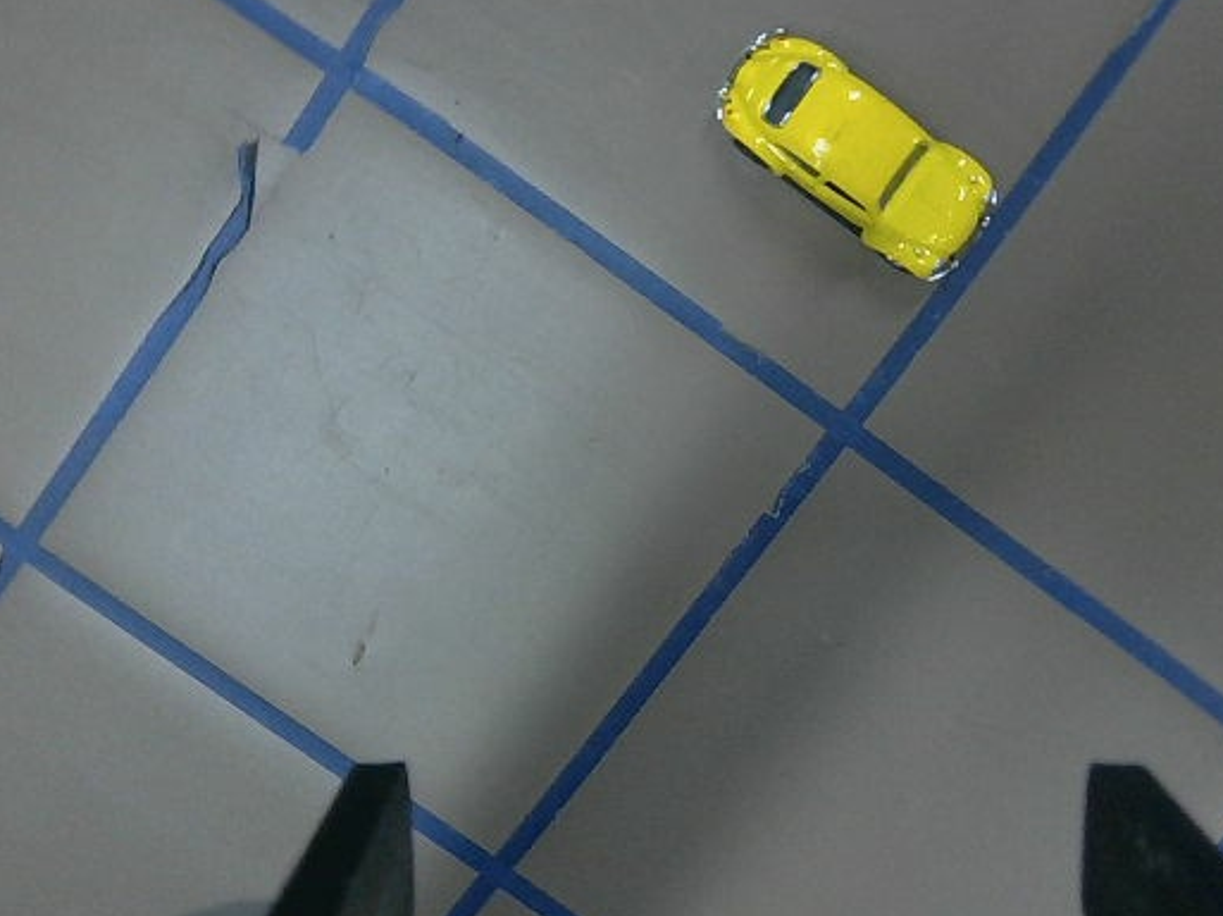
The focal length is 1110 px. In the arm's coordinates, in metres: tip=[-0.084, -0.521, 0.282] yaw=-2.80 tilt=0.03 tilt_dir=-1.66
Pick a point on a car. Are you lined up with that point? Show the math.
Car: at (797, 110)
Where the gripper would land: (681, 473)
Offset right in the image ≈ 0.044 m
Offset up in the image ≈ 0.137 m
Image right, in the arm's axes = (cos(yaw), sin(yaw)) = (cos(-2.80), sin(-2.80)) = (-0.942, -0.335)
Image up, in the arm's axes = (-sin(yaw), cos(yaw)) = (0.335, -0.942)
Move = offset right * image right + offset up * image up = 0.044 * (-0.942, -0.335) + 0.137 * (0.335, -0.942) = (0.004, -0.144) m
Target = tip + move = (-0.084, -0.521) + (0.004, -0.144) = (-0.080, -0.665) m
Distance to move = sqrt(0.004^2 + (-0.144)^2) = 0.144 m
Lined up (within 0.02 m)? 0.144 >= 0.02, so no
